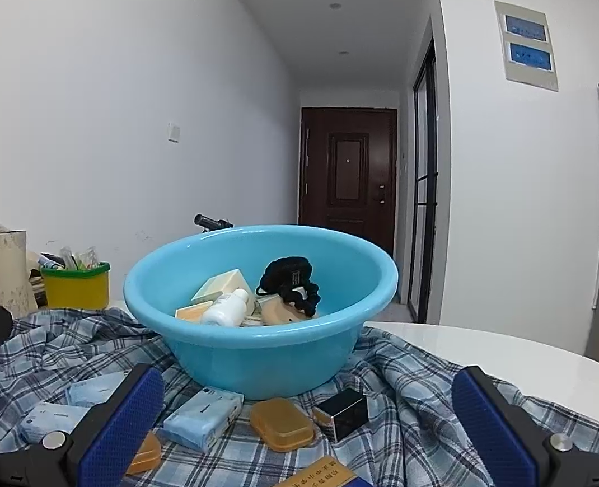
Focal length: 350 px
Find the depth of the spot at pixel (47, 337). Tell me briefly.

Depth: 0.4 m.

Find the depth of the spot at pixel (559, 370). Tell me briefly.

Depth: 0.4 m.

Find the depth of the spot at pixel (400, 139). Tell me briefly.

Depth: 3.8 m.

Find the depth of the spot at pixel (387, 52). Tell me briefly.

Depth: 2.9 m.

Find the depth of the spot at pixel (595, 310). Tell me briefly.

Depth: 1.3 m.

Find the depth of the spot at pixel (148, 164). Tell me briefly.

Depth: 1.3 m.

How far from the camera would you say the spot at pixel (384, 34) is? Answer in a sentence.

The depth is 2.5 m.

